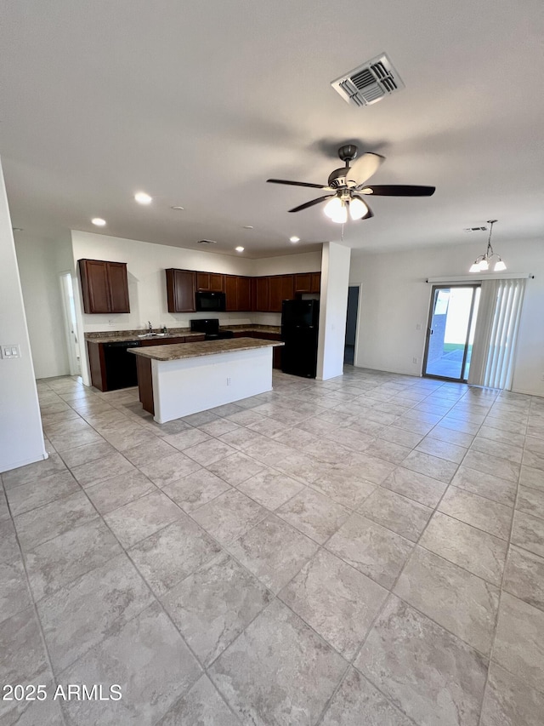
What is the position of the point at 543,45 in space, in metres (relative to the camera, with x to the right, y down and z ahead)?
(1.21, -1.41, 1.28)

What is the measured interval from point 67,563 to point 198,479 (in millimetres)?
1028

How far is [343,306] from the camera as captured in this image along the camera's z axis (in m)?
6.18

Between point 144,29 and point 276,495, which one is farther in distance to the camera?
point 276,495

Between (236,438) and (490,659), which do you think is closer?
(490,659)

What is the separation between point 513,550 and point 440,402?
125 inches

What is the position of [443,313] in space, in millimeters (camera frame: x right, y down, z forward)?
(3604, -1037, 6090)

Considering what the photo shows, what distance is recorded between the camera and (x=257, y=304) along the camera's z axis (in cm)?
744

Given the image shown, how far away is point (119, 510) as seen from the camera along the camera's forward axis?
219cm

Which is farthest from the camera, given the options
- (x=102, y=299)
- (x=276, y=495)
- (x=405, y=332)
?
(x=405, y=332)

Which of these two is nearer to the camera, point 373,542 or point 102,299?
point 373,542

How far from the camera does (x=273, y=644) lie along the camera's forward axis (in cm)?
134

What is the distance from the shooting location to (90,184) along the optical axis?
9.37 ft

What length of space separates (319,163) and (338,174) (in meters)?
0.41

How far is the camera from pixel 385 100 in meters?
1.67

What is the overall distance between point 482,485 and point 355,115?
305 cm

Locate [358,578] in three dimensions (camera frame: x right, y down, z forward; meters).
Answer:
(0.50, 1.25, 1.68)

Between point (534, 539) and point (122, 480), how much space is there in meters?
3.18

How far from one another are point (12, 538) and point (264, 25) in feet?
10.5

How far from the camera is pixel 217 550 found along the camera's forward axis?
185cm

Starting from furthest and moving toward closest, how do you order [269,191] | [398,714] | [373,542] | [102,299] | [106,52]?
[102,299]
[269,191]
[373,542]
[106,52]
[398,714]

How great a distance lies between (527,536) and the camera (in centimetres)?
202

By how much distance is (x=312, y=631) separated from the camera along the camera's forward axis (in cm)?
140
